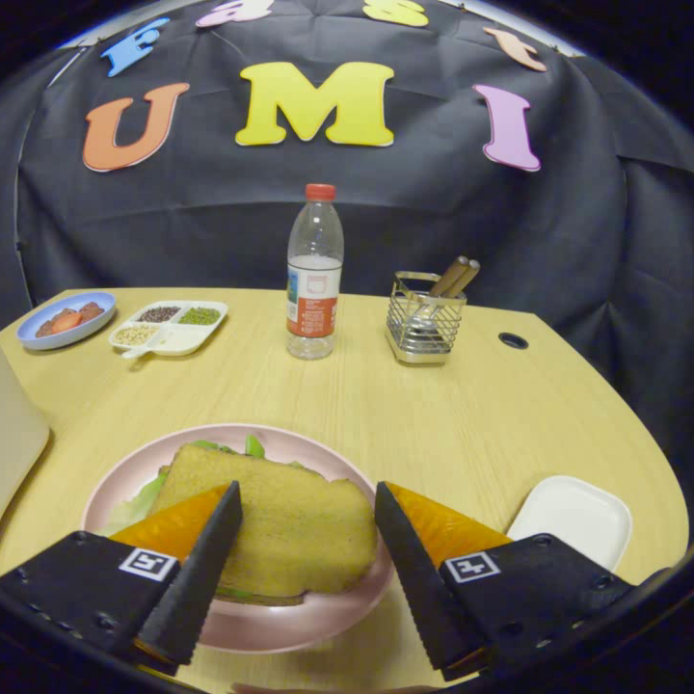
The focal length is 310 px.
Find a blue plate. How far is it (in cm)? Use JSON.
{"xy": [76, 331], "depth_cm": 36.5}
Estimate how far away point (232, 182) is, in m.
0.577
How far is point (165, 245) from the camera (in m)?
0.636
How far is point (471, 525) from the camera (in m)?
0.088
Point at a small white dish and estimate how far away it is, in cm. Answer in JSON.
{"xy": [547, 514], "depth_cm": 16.9}
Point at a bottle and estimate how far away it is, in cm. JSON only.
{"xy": [316, 239], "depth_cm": 30.7}
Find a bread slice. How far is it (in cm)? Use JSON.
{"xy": [307, 536], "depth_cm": 12.7}
